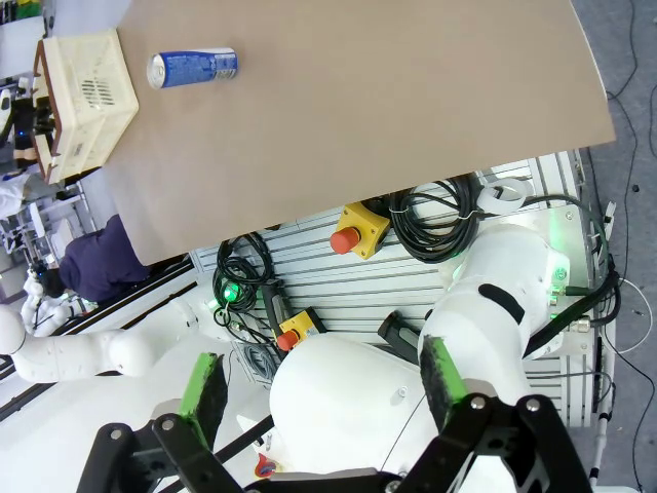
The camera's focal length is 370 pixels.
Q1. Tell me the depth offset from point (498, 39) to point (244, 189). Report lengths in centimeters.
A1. 32.3 centimeters.

